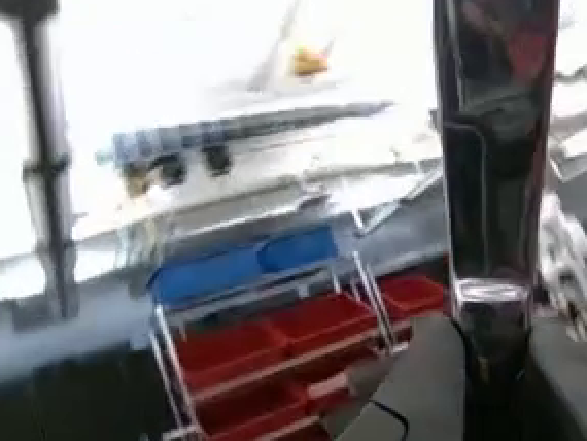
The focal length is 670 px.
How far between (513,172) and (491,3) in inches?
0.94

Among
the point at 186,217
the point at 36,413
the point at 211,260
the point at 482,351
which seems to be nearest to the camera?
the point at 482,351

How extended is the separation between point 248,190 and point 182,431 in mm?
1945

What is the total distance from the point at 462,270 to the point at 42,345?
4717 mm

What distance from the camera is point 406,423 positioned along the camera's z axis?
6.8cm

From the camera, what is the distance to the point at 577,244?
3272 mm

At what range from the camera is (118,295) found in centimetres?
462.6

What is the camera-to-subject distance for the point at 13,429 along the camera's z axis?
4.251 meters

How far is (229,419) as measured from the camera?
11.584 feet

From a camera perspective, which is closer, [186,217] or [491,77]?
[491,77]

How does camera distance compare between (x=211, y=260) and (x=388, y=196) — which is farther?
(x=388, y=196)

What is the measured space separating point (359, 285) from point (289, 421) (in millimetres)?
1043

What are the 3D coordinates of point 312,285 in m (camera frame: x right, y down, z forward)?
(0.131, 0.393, 4.074)

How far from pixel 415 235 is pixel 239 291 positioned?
5.821ft

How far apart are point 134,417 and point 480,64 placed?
4.466 meters

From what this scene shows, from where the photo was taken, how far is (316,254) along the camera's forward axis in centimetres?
385.5

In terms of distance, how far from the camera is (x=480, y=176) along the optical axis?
93 mm

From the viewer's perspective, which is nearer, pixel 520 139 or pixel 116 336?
pixel 520 139

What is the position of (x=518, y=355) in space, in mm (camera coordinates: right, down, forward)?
(31, 19, 87)

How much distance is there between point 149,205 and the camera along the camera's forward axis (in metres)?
4.790

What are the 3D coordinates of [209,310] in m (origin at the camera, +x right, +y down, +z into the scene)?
(-0.441, 0.497, 3.835)

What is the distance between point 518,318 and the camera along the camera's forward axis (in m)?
0.093

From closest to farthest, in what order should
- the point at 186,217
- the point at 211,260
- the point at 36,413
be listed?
the point at 211,260, the point at 36,413, the point at 186,217
